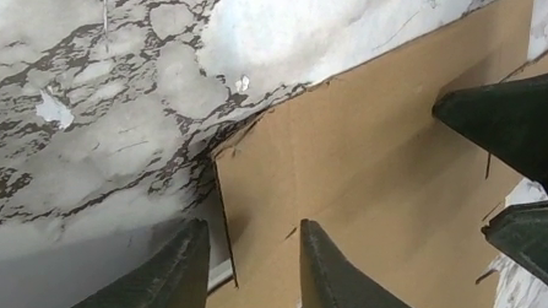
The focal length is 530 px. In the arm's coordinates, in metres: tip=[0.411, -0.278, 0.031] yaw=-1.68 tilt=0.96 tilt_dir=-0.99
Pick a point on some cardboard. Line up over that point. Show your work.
Cardboard: at (347, 160)
Where the gripper would land: (221, 217)
Gap right in the image ≈ 0.065 m
Gap up in the image ≈ 0.002 m
Image right, in the arm's axes = (cos(yaw), sin(yaw)) = (cos(-1.68), sin(-1.68)) = (-0.109, -0.994)
Image up, in the arm's axes = (-sin(yaw), cos(yaw)) = (0.994, -0.109)
Move = gap right × image right + gap up × image up = 0.065 × (-0.109, -0.994) + 0.002 × (0.994, -0.109) = (-0.005, -0.065) m
Goal = tip + move = (0.411, -0.278) + (-0.005, -0.065) = (0.406, -0.343) m
Length of the move = √((-0.005)² + (-0.065)²) = 0.065 m
Already lined up (within 0.02 m)? 0.065 ≥ 0.02, so no
